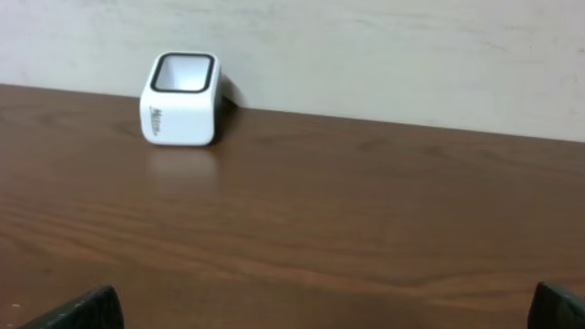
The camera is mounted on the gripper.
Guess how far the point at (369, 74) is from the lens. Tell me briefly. About 22.1 inches from the camera.
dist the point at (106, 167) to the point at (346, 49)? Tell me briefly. About 13.2 inches apart.
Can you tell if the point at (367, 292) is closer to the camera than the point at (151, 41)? Yes
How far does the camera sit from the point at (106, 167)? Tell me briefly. 18.3 inches or so.
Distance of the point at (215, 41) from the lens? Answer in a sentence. It's about 23.0 inches away.
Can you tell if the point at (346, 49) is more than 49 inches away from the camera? No
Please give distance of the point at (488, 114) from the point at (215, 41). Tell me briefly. About 15.7 inches, straight-line.
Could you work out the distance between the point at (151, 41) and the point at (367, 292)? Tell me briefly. Around 19.0 inches.
